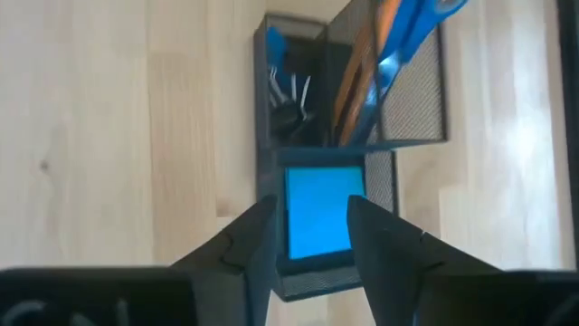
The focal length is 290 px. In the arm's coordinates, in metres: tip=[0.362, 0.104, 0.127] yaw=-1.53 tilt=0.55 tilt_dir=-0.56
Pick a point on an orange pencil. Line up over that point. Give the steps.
Orange pencil: pixel (362, 72)
Going straight down, the gripper lands at: (245, 198)
Error right in the image ≈ 0.068 m
Error up in the image ≈ 0.089 m
Image right, in the arm's axes = (cos(yaw), sin(yaw)) = (cos(-1.53), sin(-1.53)) = (0.041, -0.999)
Image up, in the arm's axes = (-sin(yaw), cos(yaw)) = (0.999, 0.041)
Move = error right · image right + error up · image up = 0.068 · (0.041, -0.999) + 0.089 · (0.999, 0.041) = (0.092, -0.064) m
Target = tip + move = (0.362, 0.104) + (0.092, -0.064) = (0.454, 0.040) m
Distance to move = √(0.092² + (-0.064)²) = 0.112 m
Lined up before the move (within 0.02 m)? 0.112 ≥ 0.02, so no
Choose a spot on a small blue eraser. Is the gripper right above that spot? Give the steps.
Small blue eraser: pixel (274, 41)
Going straight down, the gripper lands at: (245, 198)
Error right in the image ≈ 0.017 m
Error up in the image ≈ 0.126 m
Image right, in the arm's axes = (cos(yaw), sin(yaw)) = (cos(-1.53), sin(-1.53)) = (0.041, -0.999)
Image up, in the arm's axes = (-sin(yaw), cos(yaw)) = (0.999, 0.041)
Move = error right · image right + error up · image up = 0.017 · (0.041, -0.999) + 0.126 · (0.999, 0.041) = (0.127, -0.012) m
Target = tip + move = (0.362, 0.104) + (0.127, -0.012) = (0.489, 0.092) m
Distance to move = √(0.127² + (-0.012)²) = 0.128 m
Lined up (within 0.02 m)? 0.128 ≥ 0.02, so no
